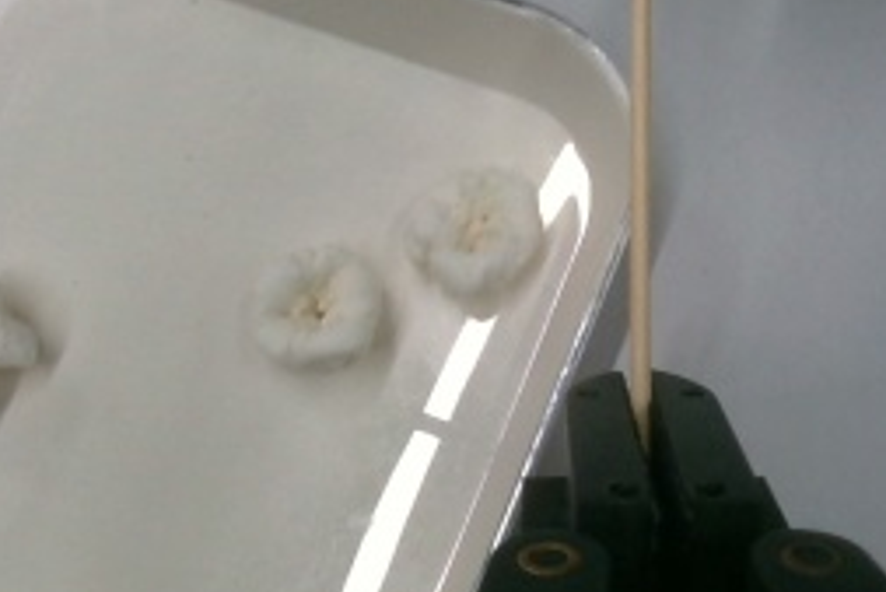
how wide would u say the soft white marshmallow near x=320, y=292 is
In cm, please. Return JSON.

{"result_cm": 2.2}

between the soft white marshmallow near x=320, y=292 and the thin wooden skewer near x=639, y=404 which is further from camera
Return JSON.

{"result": "soft white marshmallow"}

